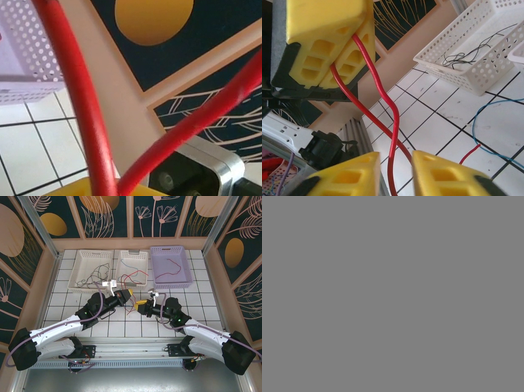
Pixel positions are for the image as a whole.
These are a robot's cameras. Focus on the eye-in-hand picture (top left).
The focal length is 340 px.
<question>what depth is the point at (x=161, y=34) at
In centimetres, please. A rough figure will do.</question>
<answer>73 cm</answer>
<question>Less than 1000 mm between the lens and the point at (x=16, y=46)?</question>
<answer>yep</answer>
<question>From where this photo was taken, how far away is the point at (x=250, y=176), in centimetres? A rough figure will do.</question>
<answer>18 cm</answer>
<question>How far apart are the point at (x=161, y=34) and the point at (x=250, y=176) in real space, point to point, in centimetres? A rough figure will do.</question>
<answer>58 cm</answer>
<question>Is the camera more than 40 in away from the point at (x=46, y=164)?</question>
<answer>nope</answer>
